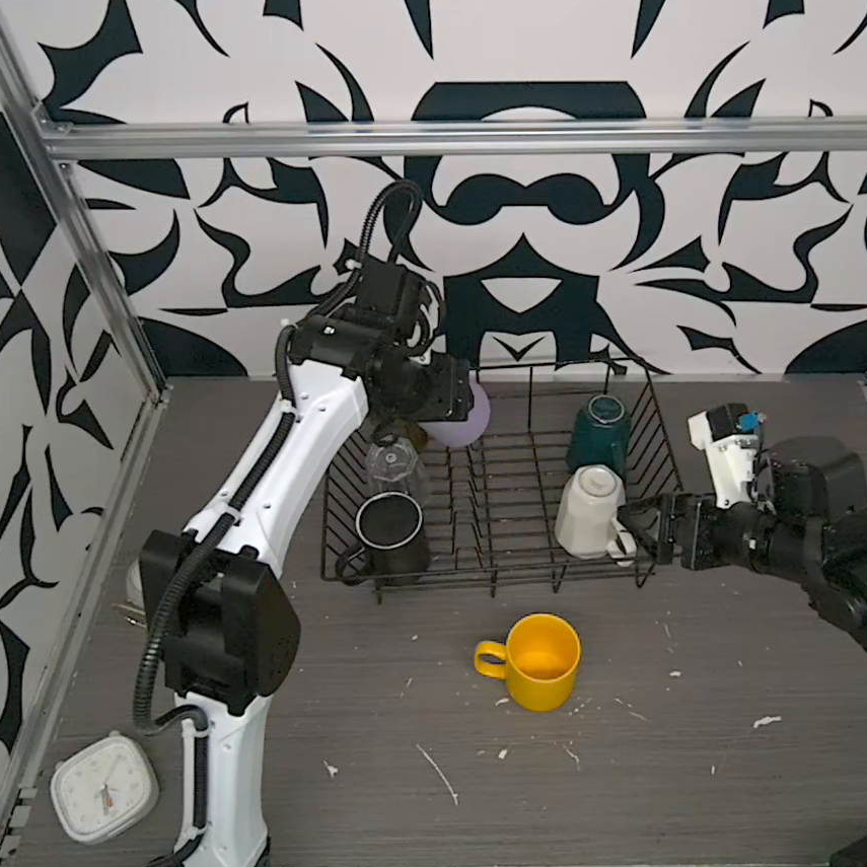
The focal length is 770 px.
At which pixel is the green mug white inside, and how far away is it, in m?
(600, 435), 1.014 m
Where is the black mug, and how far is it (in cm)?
(390, 548), 89.8 cm
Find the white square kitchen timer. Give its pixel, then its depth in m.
(110, 786), 0.812 m
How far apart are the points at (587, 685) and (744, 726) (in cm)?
18.3
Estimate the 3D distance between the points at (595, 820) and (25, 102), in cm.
104.8
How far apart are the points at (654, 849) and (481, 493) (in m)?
0.48
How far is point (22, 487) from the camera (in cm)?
95.8
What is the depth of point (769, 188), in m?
1.03
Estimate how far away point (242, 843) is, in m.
0.64
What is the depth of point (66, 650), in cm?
99.5
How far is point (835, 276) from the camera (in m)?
1.14
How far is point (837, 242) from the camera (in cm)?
109.6
